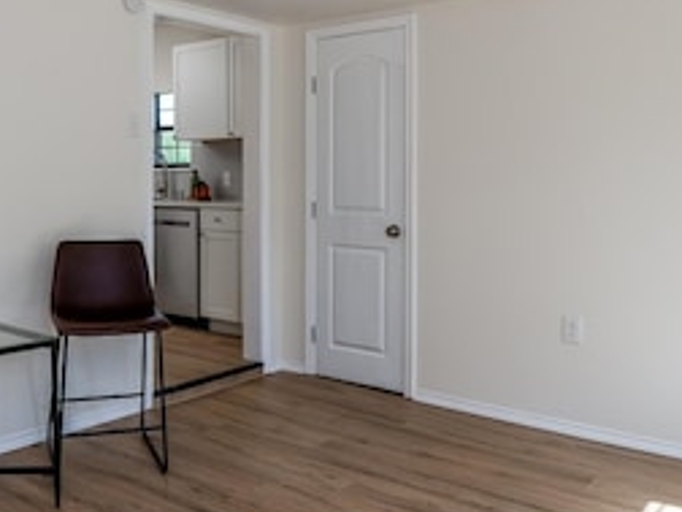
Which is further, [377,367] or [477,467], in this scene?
[377,367]

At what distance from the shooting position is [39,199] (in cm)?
354

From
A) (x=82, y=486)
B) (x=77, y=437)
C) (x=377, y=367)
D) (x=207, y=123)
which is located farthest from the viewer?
(x=207, y=123)

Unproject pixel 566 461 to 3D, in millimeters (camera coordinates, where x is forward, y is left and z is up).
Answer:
(3669, -944, -862)

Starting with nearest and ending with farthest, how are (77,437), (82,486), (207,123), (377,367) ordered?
1. (82,486)
2. (77,437)
3. (377,367)
4. (207,123)

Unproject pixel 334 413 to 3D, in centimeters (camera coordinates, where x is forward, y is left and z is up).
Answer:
(423, 6, -79)

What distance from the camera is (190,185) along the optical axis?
6.43 metres

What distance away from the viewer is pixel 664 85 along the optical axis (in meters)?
3.63

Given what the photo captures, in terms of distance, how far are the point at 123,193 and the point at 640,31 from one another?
2531 millimetres

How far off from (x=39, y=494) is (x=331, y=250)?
2250 millimetres

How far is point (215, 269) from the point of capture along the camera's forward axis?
18.9 feet

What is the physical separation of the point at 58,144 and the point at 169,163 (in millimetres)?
3065

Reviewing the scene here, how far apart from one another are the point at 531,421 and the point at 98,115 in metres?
2.59

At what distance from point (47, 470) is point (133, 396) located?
38.2 inches

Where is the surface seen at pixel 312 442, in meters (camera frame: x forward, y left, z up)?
(3.77, 0.15, -0.84)

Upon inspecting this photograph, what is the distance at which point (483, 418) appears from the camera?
14.0 feet

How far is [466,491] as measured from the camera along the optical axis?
329cm

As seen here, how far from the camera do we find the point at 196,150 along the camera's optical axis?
646 cm

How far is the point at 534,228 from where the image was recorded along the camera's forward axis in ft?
13.3

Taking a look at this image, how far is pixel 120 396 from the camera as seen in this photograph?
156 inches

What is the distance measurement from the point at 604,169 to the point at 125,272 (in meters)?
2.26

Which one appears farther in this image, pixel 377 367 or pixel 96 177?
pixel 377 367
